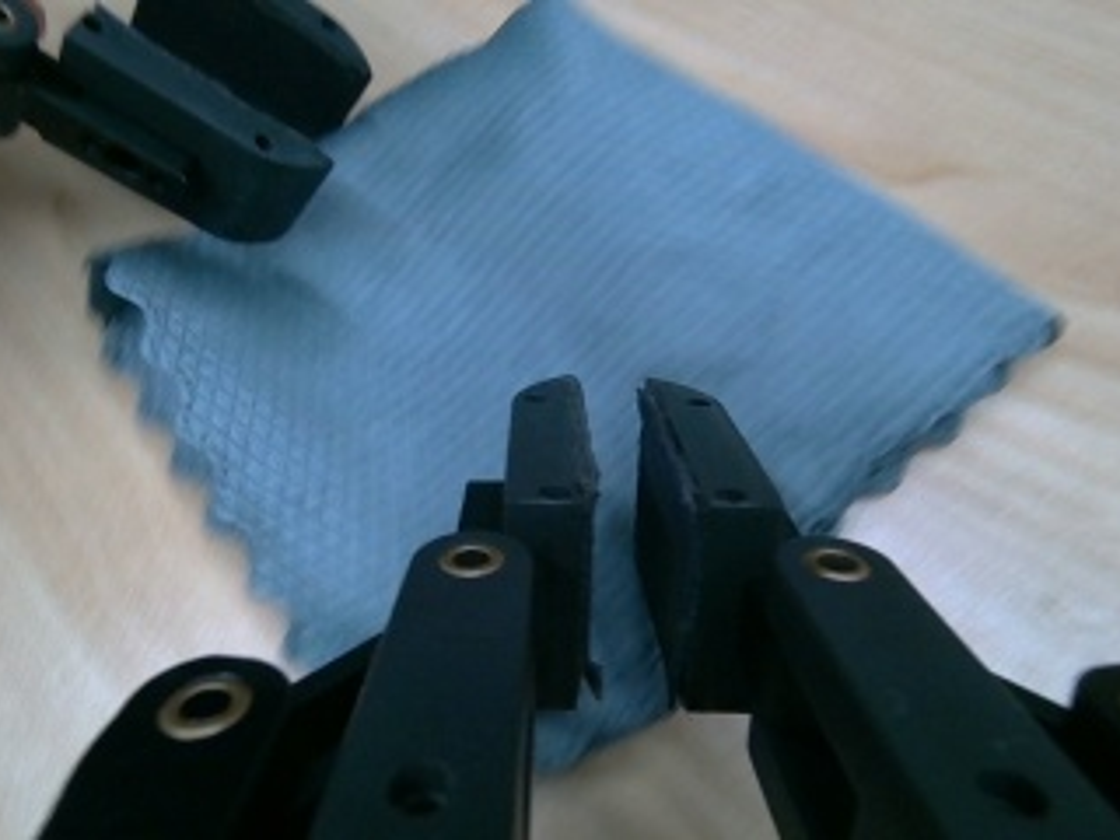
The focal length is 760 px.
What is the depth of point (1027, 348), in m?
0.126
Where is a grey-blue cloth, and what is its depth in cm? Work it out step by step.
Pixel: (568, 222)
Edge pixels: (268, 597), (759, 123)
Size in pixels = √((759 - 268)² + (597 - 123)²) = 682 px
True size ≈ 11.6 cm
Depth = focal length × true size / size in pixels = 760 × 11.6 / 682 = 12.9 cm
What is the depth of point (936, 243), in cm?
11.8
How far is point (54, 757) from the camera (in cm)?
11.3
